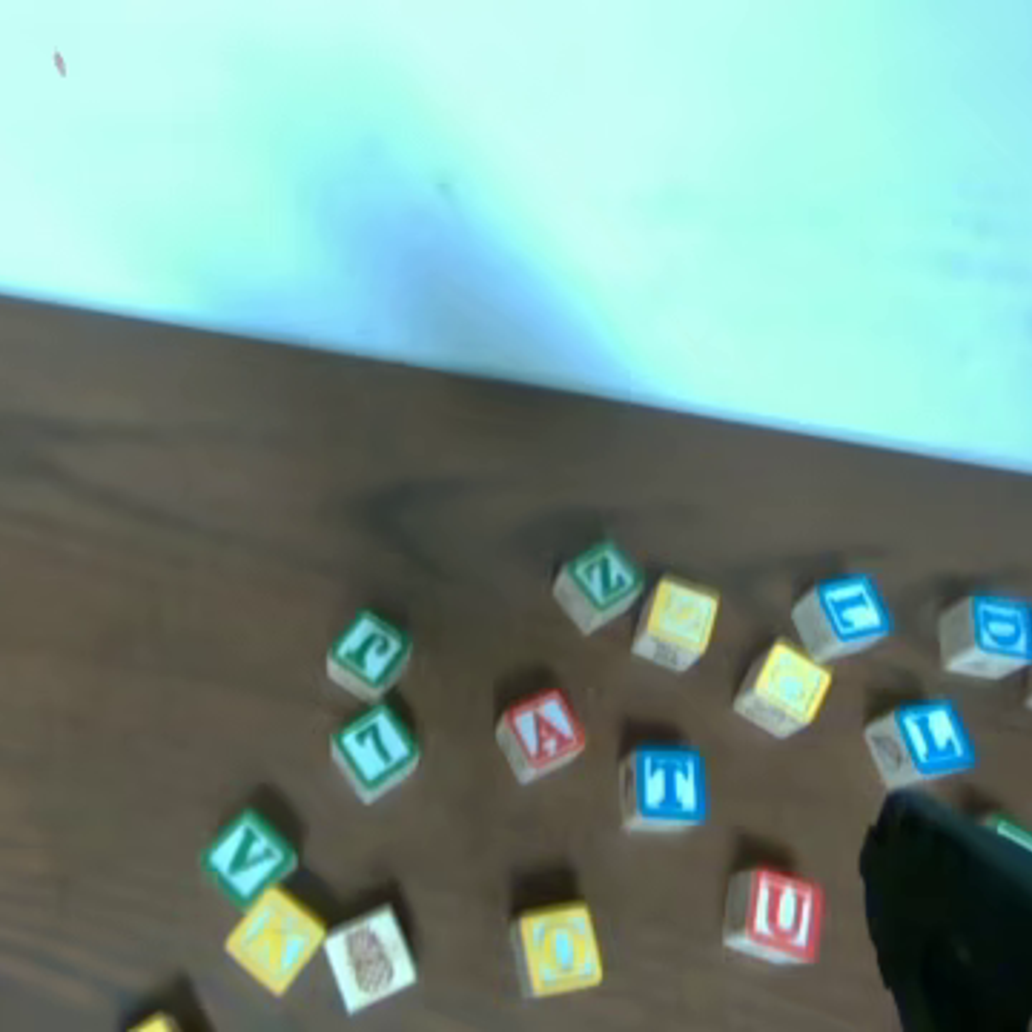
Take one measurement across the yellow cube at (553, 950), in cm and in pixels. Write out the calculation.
Real span ≈ 3.4 cm
Edges: (516, 958), (594, 942)
Span in the image = √((594 - 516)² + (958 - 942)²) = 80 px
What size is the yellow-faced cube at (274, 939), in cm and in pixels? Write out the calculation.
Real span ≈ 3.2 cm
Edges: (250, 971), (301, 906)
Span in the image = √((301 - 250)² + (971 - 906)²) = 83 px
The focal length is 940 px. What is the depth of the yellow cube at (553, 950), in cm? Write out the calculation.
Distance from the camera = focal length × real span / span in the image = 940 × 3.4 / 80 = 40.0 cm
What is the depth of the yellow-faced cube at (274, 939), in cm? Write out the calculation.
Distance from the camera = focal length × real span / span in the image = 940 × 3.2 / 83 = 36.2 cm
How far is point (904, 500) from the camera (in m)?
0.530
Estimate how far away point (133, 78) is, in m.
0.414
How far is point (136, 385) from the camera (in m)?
0.533
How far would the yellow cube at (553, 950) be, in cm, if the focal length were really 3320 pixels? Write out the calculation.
Distance from the camera = focal length × real span / span in the image = 3320 × 3.4 / 80 = 141.1 cm
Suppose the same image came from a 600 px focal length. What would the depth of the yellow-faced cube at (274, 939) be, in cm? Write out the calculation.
Distance from the camera = focal length × real span / span in the image = 600 × 3.2 / 83 = 23.1 cm
